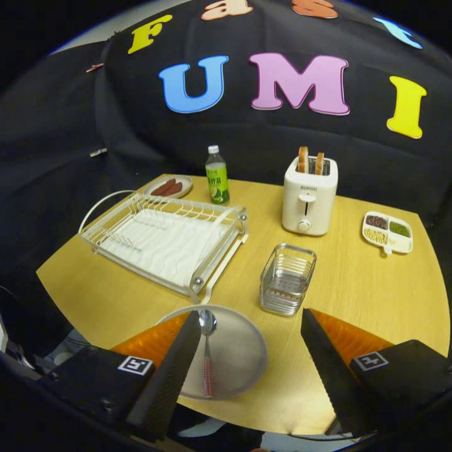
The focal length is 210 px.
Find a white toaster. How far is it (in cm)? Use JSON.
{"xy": [309, 189], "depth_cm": 41.3}
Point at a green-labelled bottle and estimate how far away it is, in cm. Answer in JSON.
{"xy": [214, 165], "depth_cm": 53.8}
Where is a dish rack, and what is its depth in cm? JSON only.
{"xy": [167, 236], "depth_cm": 49.6}
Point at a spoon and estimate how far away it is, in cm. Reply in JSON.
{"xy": [206, 316], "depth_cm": 30.2}
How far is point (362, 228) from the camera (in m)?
0.473
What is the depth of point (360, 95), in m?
0.464
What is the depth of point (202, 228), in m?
0.514
